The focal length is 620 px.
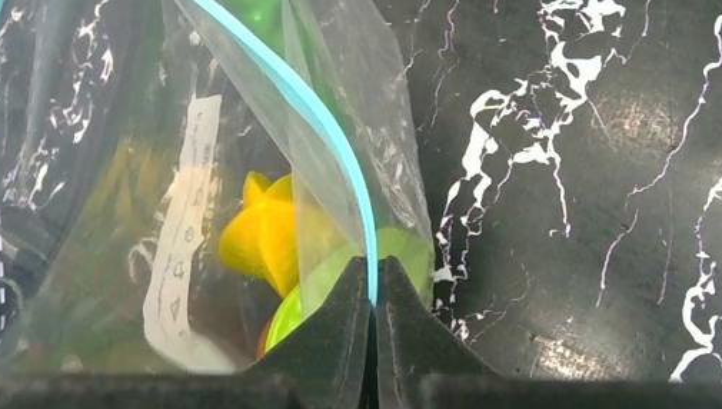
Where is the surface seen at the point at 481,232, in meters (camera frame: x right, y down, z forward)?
(0.067, 0.015, 0.347)

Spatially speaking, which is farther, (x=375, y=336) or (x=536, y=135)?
(x=536, y=135)

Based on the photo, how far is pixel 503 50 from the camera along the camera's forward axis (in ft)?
1.125

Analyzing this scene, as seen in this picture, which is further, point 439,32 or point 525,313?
point 439,32

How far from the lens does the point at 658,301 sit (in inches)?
12.06

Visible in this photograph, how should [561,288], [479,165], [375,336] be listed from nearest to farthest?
[375,336] < [561,288] < [479,165]

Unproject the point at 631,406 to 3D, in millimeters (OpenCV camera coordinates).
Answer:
(15, 11, 33)

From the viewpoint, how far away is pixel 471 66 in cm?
35.1

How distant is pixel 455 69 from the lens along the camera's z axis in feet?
1.166

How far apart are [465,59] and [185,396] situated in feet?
1.111

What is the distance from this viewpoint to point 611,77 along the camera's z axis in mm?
318

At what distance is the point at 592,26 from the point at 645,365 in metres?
0.177

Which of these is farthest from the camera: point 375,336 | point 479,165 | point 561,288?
point 479,165

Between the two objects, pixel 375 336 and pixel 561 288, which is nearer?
pixel 375 336

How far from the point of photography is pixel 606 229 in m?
0.318

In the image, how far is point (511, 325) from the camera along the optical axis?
0.338 m

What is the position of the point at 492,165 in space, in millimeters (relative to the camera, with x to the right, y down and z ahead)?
(74, -22, 345)

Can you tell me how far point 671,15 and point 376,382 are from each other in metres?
0.296

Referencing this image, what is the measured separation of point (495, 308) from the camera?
0.342 m

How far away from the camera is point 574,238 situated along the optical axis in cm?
32.5

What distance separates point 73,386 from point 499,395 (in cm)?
2.4

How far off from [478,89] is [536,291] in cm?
11.7

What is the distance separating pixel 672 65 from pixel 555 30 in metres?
0.063
